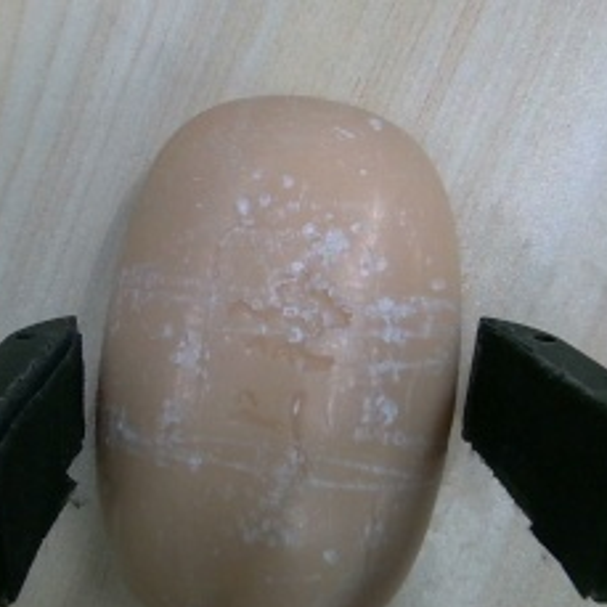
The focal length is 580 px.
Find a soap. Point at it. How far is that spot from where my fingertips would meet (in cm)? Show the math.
Where the fingertips would meet: pixel (277, 351), depth ≈ 11.2 cm
Soap: pixel (282, 351), depth ≈ 8.4 cm
Forward = object depth - fingertip depth = 8.4 - 11.2 = -2.8 cm
Right of the fingertips ≈ -0.2 cm
Down from the fingertips ≈ -0.2 cm
Distance = √(forward² + right² + down²) = √((-2.8)² + (-0.2)² + (-0.2)²) = 2.8 cm
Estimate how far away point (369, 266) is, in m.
0.09
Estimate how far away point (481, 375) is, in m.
0.09
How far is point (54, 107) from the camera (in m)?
0.11
